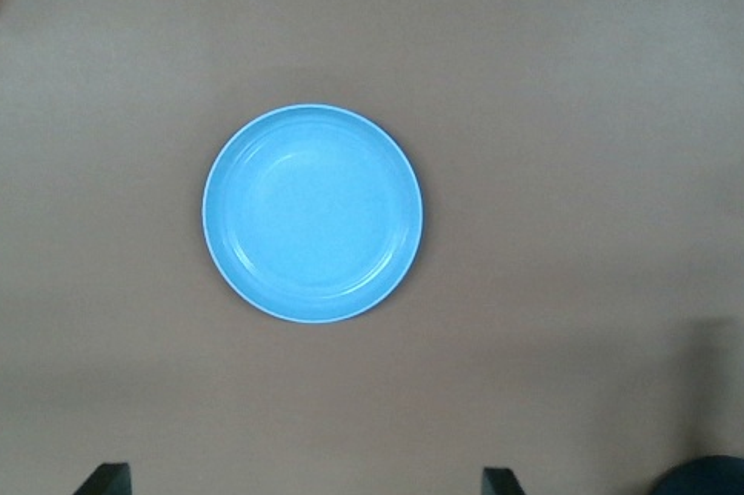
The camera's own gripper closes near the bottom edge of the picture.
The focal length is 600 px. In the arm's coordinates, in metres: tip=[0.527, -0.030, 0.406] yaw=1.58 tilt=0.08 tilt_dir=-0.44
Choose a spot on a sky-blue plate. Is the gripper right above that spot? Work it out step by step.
Sky-blue plate: pixel (312, 214)
Going straight down, the gripper lands at: (350, 249)
Offset right in the picture ≈ -0.035 m
Offset up in the picture ≈ 0.032 m
Picture right, in the arm's axes = (cos(yaw), sin(yaw)) = (cos(1.58), sin(1.58)) = (-0.009, 1.000)
Picture up, in the arm's axes = (-sin(yaw), cos(yaw)) = (-1.000, -0.009)
Move = offset right × picture right + offset up × picture up = -0.035 × (-0.009, 1.000) + 0.032 × (-1.000, -0.009) = (-0.032, -0.035) m
Target = tip + move = (0.527, -0.030) + (-0.032, -0.035) = (0.495, -0.065) m
Length of the move = √((-0.032)² + (-0.035)²) = 0.047 m
Lined up (within 0.02 m)? 0.047 ≥ 0.02, so no
